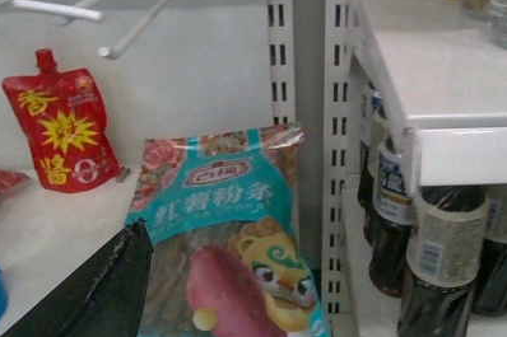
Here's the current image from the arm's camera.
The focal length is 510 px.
[request] Can I get the width of the red pouch in centimetres?
[reply] 9.3
[request] The length of the red pouch is what in centimetres?
[reply] 17.3
[request] Estimate the camera's range to the red pouch. I need it in centimetres.
[reply] 58.5
